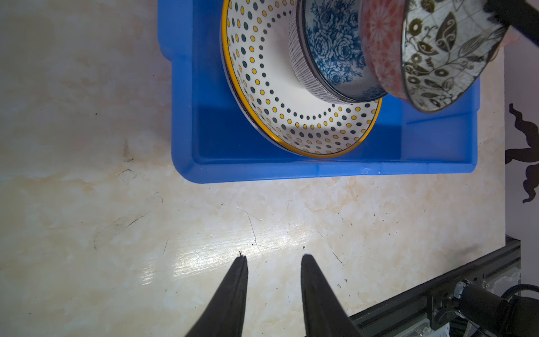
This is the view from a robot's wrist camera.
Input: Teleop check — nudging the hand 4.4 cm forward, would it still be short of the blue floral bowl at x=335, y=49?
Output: yes
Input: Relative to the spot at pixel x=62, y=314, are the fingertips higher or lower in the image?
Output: In the image, the fingertips appear higher than the spot at pixel x=62, y=314.
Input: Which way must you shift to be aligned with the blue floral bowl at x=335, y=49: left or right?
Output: For the blue floral bowl at x=335, y=49, it's right.
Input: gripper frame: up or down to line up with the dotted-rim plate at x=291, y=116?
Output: Shift up.
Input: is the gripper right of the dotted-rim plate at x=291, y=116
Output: no
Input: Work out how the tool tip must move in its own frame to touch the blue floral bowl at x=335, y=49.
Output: The gripper should go 4.9 cm to the right, 9.4 cm up and 9.6 cm forward.
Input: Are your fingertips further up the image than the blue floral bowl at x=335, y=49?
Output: No.
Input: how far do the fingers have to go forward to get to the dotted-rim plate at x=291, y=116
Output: Something like 15.0 cm.
